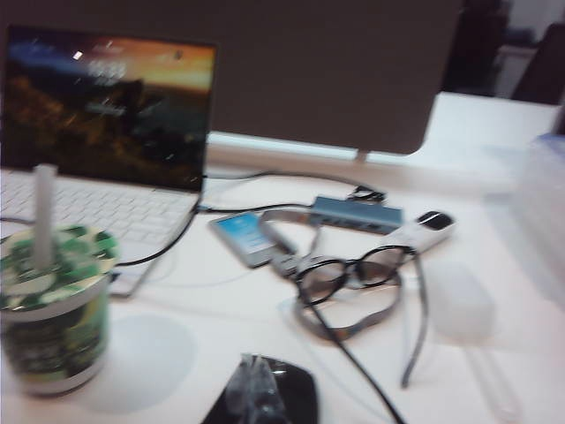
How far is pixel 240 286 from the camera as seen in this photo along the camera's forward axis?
400mm

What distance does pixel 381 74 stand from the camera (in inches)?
25.60

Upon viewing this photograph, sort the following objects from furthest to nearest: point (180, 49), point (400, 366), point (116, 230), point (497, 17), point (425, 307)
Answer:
point (497, 17), point (180, 49), point (116, 230), point (425, 307), point (400, 366)

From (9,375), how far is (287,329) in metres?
0.212

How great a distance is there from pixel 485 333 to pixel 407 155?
0.408 meters

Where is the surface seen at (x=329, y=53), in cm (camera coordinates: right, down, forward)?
(6.7, -25.1, 64.4)

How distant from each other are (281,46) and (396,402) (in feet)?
1.786

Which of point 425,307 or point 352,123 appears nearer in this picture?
point 425,307

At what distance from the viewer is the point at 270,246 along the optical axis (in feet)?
1.499

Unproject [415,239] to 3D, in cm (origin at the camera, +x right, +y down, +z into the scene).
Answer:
(14.8, 3.4, 46.5)

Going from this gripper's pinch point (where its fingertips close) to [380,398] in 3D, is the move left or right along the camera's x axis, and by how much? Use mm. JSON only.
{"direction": "right", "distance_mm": 78}

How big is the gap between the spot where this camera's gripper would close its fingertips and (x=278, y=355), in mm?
246

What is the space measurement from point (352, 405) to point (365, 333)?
75 millimetres

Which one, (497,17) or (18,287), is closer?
(18,287)

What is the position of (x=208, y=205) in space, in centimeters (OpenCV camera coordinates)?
(-10.7, -0.7, 54.2)

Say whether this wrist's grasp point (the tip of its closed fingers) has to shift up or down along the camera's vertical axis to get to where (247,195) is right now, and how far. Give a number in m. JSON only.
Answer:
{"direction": "up", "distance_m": 0.059}

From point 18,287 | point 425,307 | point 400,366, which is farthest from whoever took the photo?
point 425,307

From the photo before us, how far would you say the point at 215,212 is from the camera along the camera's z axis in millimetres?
523

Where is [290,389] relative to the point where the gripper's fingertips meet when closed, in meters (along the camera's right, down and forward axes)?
(0.010, 0.078, 0.164)

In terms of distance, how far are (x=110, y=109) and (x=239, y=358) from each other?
398 mm

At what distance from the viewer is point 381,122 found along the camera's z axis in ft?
2.259

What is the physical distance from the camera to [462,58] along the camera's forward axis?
9.771 feet

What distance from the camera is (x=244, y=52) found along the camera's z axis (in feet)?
2.171

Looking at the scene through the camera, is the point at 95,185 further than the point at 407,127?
No

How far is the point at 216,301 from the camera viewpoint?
37.9 cm

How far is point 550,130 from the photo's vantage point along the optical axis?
0.667m

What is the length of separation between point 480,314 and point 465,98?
3.800ft
